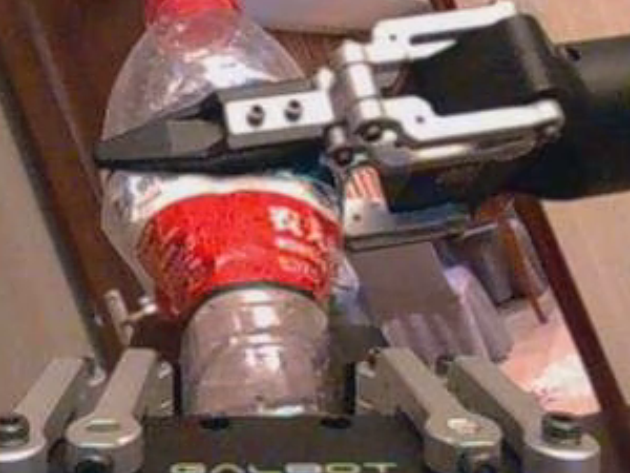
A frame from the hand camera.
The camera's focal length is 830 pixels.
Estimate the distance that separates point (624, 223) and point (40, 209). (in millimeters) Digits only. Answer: 1563
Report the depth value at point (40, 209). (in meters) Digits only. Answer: 2.139
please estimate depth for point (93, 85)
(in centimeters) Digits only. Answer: 228.6
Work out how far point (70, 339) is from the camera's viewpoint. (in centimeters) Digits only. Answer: 216.9
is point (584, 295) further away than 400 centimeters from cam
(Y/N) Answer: N
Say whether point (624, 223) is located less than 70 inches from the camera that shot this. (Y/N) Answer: N
